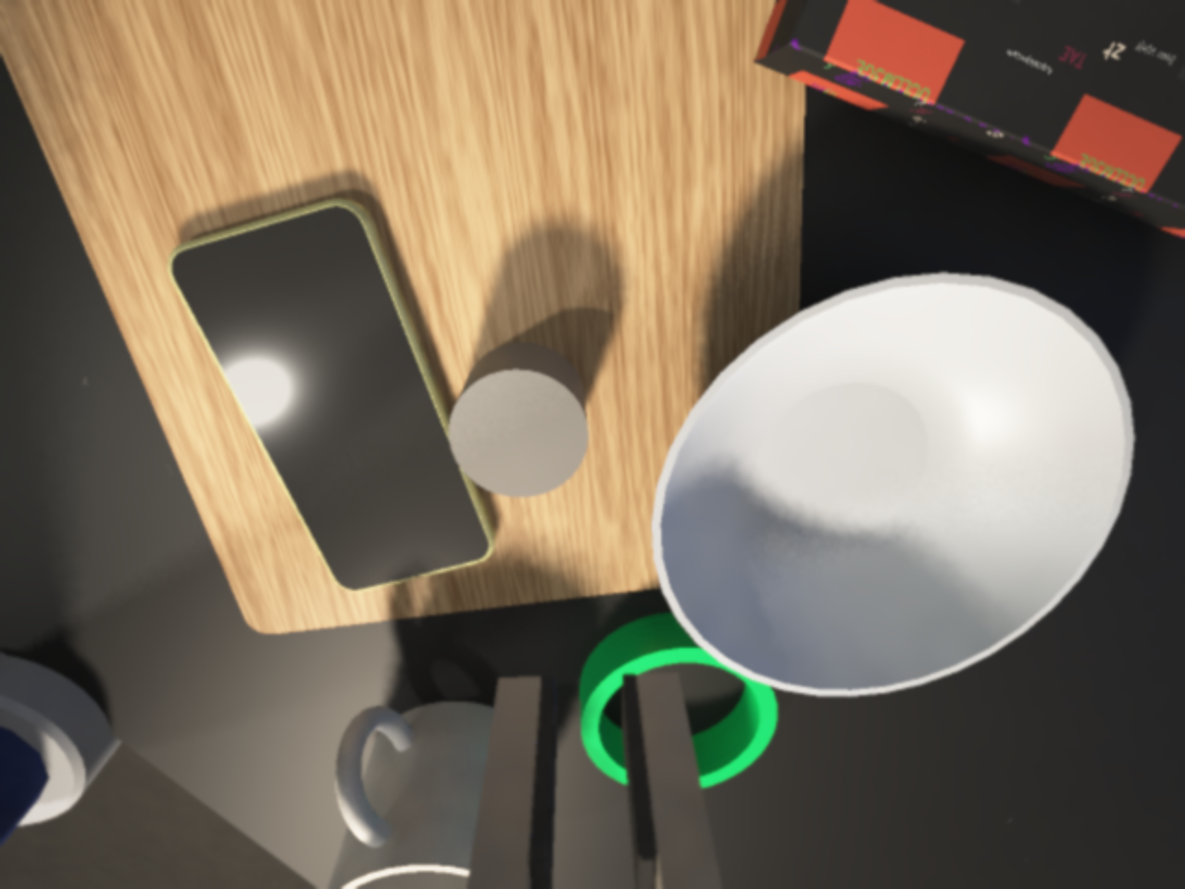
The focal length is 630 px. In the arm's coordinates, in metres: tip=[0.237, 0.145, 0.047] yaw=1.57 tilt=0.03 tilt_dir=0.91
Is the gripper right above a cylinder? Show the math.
Cylinder: pixel (521, 421)
Where the gripper would land: (575, 432)
Offset right in the image ≈ -0.018 m
Offset up in the image ≈ 0.005 m
Image right, in the arm's axes = (cos(yaw), sin(yaw)) = (cos(1.57), sin(1.57)) = (0.001, 1.000)
Image up, in the arm's axes = (-sin(yaw), cos(yaw)) = (-1.000, 0.001)
Move = offset right × image right + offset up × image up = -0.018 × (0.001, 1.000) + 0.005 × (-1.000, 0.001) = (-0.005, -0.018) m
New position = tip + move = (0.237, 0.145) + (-0.005, -0.018) = (0.232, 0.127) m
Distance to move = √((-0.005)² + (-0.018)²) = 0.019 m
Lined up (within 0.02 m)? 0.019 < 0.02, so yes
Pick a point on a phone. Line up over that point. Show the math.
Phone: pixel (336, 391)
Where the gripper would land: (575, 432)
Offset right in the image ≈ -0.088 m
Offset up in the image ≈ 0.009 m
Image right, in the arm's axes = (cos(yaw), sin(yaw)) = (cos(1.57), sin(1.57)) = (0.001, 1.000)
Image up, in the arm's axes = (-sin(yaw), cos(yaw)) = (-1.000, 0.001)
Move = offset right × image right + offset up × image up = -0.088 × (0.001, 1.000) + 0.009 × (-1.000, 0.001) = (-0.009, -0.088) m
New position = tip + move = (0.237, 0.145) + (-0.009, -0.088) = (0.228, 0.057) m
Distance to move = √((-0.009)² + (-0.088)²) = 0.088 m
Lined up already (within 0.02 m)? 0.088 ≥ 0.02, so no
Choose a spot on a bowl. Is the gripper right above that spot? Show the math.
Bowl: pixel (893, 484)
Where the gripper would land: (575, 432)
Offset right in the image ≈ 0.134 m
Offset up in the image ≈ -0.042 m
Image right, in the arm's axes = (cos(yaw), sin(yaw)) = (cos(1.57), sin(1.57)) = (0.001, 1.000)
Image up, in the arm's axes = (-sin(yaw), cos(yaw)) = (-1.000, 0.001)
Move = offset right × image right + offset up × image up = 0.134 × (0.001, 1.000) + (-0.042) × (-1.000, 0.001) = (0.042, 0.134) m
New position = tip + move = (0.237, 0.145) + (0.042, 0.134) = (0.279, 0.279) m
Distance to move = √(0.042² + 0.134²) = 0.140 m
Lined up (within 0.02 m)? 0.140 ≥ 0.02, so no
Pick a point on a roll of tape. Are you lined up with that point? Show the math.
Roll of tape: pixel (663, 647)
Where the gripper would land: (575, 432)
Offset right in the image ≈ 0.036 m
Offset up in the image ≈ -0.110 m
Image right, in the arm's axes = (cos(yaw), sin(yaw)) = (cos(1.57), sin(1.57)) = (0.001, 1.000)
Image up, in the arm's axes = (-sin(yaw), cos(yaw)) = (-1.000, 0.001)
Move = offset right × image right + offset up × image up = 0.036 × (0.001, 1.000) + (-0.110) × (-1.000, 0.001) = (0.110, 0.036) m
New position = tip + move = (0.237, 0.145) + (0.110, 0.036) = (0.347, 0.181) m
Distance to move = √(0.110² + 0.036²) = 0.116 m
Lined up (within 0.02 m)? 0.116 ≥ 0.02, so no
